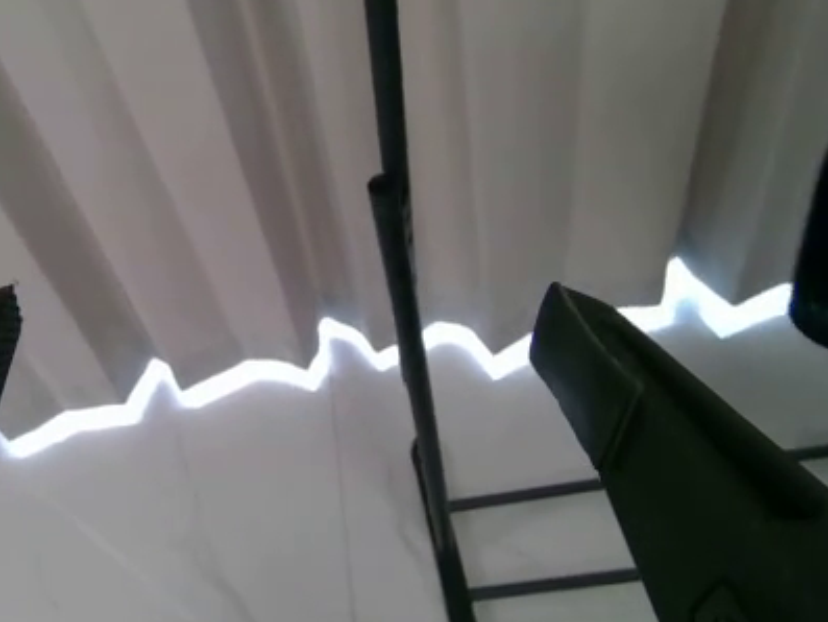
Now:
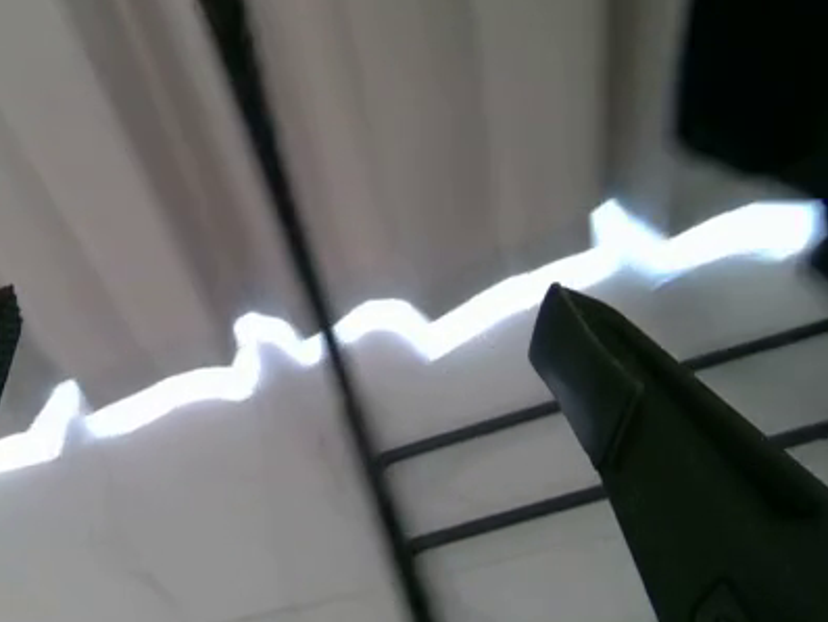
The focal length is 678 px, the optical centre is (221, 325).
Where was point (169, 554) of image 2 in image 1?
[243, 556]
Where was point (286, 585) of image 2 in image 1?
[348, 603]
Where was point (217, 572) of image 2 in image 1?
[286, 581]
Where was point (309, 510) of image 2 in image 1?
[375, 536]
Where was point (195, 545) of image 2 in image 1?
[267, 552]
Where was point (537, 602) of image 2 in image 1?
out of view
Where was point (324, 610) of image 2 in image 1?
out of view
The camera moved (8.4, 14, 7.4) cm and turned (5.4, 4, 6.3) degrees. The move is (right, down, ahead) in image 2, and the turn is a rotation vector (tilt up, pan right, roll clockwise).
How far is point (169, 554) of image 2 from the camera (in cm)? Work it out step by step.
Match in image 1: (243, 556)
Lens distortion: small
Without the rotation = (243, 556) rotated by (-5.4, -4, -6.3) degrees = (225, 628)
Disparity in y = 628 - 554 = 74 px
Pixels from centre = 628 - 325 = 303 px
Depth = (focal length × move down - pixels from centre × move ahead) / disparity = (678 × 14 - 303 × 7.4) / 74 = (9492 - 2242.2) / 74 = 7249.8 / 74 = 98.0 cm
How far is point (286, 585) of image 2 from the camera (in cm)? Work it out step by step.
Match in image 1: (348, 603)
Lens distortion: small
Without the rotation = (348, 603) rotated by (-5.4, -4, -6.3) degrees = (338, 663)
Disparity in y = 663 - 585 = 78 px
Pixels from centre = 663 - 325 = 338 px
Depth = (focal length × move down - pixels from centre × move ahead) / disparity = (678 × 14 - 338 × 7.4) / 78 = (9492 - 2501.2) / 78 = 6990.8 / 78 = 89.6 cm
